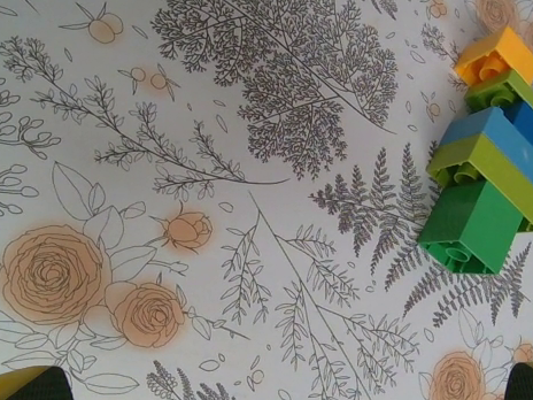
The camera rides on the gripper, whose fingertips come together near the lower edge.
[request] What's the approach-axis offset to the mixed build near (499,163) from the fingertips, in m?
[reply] 0.155
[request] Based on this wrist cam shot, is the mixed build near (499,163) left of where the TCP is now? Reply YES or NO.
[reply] NO.
